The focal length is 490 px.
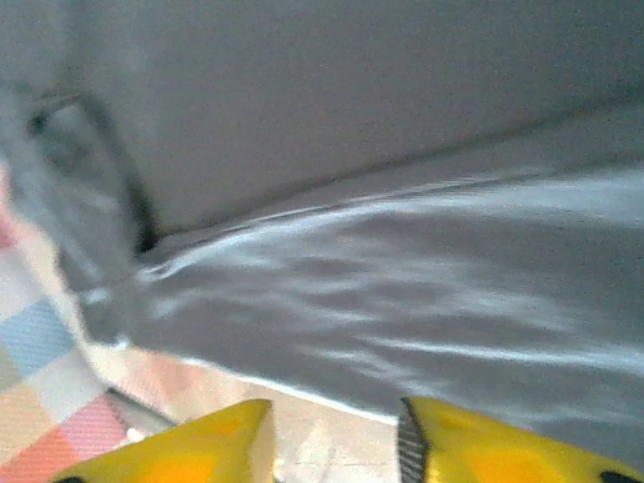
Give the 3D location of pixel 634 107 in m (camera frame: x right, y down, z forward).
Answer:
(0.066, -0.028, 0.102)

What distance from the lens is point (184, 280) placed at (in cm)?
30.5

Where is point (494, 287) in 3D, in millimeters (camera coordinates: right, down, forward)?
(52, 14, 148)

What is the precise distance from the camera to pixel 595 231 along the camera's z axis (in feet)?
0.397

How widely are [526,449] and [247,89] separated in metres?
0.149

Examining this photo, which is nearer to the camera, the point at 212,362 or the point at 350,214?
the point at 350,214

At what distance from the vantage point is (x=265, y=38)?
159 mm

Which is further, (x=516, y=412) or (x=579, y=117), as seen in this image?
(x=516, y=412)

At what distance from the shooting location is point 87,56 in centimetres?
25.0

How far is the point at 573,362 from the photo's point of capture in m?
0.147

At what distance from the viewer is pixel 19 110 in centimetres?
36.3

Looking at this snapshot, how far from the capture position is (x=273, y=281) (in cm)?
23.3

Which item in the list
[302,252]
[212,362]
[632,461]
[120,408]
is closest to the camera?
[632,461]

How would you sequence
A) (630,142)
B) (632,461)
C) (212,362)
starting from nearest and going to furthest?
(630,142) < (632,461) < (212,362)

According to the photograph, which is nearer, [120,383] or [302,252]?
[302,252]

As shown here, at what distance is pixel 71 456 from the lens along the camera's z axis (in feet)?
2.424

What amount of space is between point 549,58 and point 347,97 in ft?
0.197

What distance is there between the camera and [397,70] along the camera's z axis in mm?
134

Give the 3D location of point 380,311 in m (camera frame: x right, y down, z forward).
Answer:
(0.022, 0.027, 0.189)

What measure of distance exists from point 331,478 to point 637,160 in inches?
11.18

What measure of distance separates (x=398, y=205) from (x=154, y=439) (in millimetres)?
106

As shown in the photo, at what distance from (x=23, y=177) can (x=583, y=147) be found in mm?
457

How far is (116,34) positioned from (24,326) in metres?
0.623
